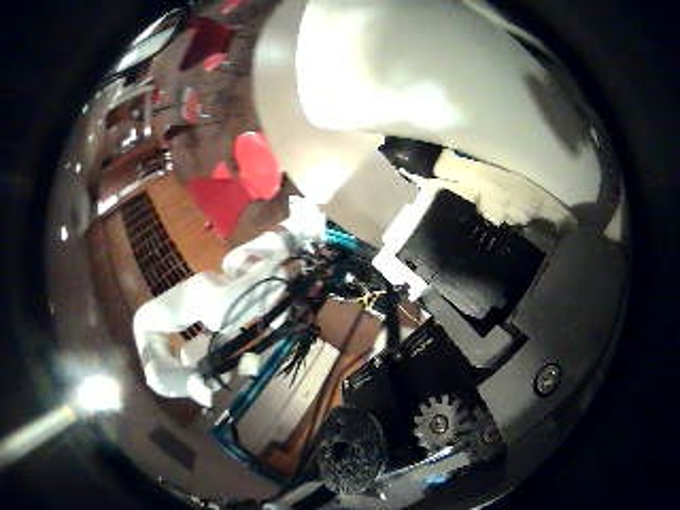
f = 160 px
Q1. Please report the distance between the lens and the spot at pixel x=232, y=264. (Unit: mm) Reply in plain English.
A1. The distance from the camera to the spot at pixel x=232, y=264 is 327mm.

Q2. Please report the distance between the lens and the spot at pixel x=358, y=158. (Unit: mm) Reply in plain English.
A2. The distance from the camera to the spot at pixel x=358, y=158 is 313mm.

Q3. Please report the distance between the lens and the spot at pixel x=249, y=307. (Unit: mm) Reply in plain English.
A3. The distance from the camera to the spot at pixel x=249, y=307 is 272mm.

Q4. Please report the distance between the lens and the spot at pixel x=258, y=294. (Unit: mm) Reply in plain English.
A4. The distance from the camera to the spot at pixel x=258, y=294 is 292mm.

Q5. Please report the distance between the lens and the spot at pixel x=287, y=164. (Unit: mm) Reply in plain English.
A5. The distance from the camera to the spot at pixel x=287, y=164 is 400mm.

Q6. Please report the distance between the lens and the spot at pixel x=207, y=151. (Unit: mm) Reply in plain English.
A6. The distance from the camera to the spot at pixel x=207, y=151 is 1631mm.

